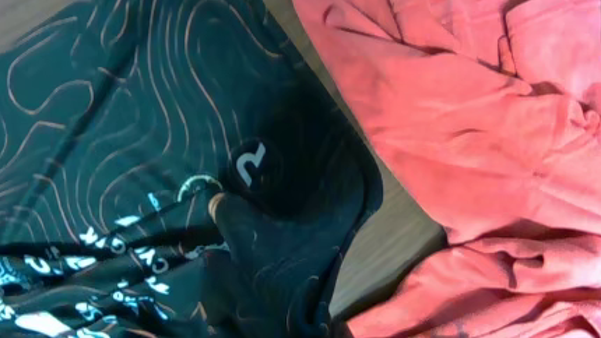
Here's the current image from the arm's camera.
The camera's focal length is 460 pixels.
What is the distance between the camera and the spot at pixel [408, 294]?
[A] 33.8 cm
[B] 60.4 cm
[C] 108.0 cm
[A] 33.8 cm

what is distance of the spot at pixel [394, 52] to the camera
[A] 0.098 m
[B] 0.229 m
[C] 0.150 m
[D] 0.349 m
[D] 0.349 m

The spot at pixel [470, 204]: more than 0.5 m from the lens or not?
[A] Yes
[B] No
[B] No

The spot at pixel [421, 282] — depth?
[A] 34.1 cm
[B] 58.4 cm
[A] 34.1 cm

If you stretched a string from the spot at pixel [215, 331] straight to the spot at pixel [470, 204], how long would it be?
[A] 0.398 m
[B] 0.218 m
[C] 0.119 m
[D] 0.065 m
[B] 0.218 m

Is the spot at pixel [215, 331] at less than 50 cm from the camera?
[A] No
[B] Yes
[B] Yes

